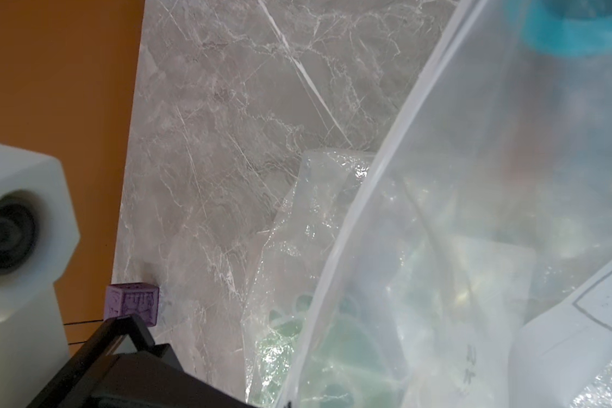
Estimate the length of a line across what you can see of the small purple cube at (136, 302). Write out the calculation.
True size ~ 7.3 cm
Edge pixels: (105, 299), (157, 305)
Apparent size = sqrt((157 - 105)**2 + (305 - 299)**2) = 52 px
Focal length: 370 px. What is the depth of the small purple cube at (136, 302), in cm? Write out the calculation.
Depth = focal length * true size / apparent size = 370 * 7.3 / 52 = 51.9 cm
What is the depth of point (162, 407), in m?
0.11
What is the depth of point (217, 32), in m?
0.51
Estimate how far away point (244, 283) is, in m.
0.43
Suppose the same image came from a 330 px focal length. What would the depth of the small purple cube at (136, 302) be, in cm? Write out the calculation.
Depth = focal length * true size / apparent size = 330 * 7.3 / 52 = 46.3 cm
